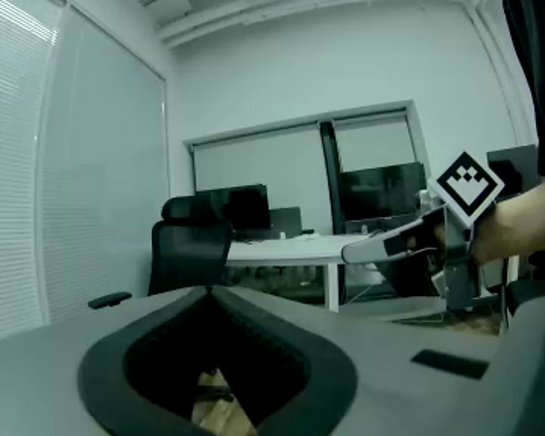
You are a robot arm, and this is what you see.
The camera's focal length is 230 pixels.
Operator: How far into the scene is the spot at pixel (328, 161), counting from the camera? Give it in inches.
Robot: about 88.0 in
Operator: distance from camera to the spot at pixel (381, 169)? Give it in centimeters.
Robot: about 171.8 cm
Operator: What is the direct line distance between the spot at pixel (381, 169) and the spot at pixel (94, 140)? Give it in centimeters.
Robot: about 201.1 cm
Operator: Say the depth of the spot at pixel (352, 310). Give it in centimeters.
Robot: about 218.4 cm
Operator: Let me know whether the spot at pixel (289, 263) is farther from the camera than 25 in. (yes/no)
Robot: yes
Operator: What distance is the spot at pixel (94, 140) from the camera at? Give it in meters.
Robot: about 1.063 m
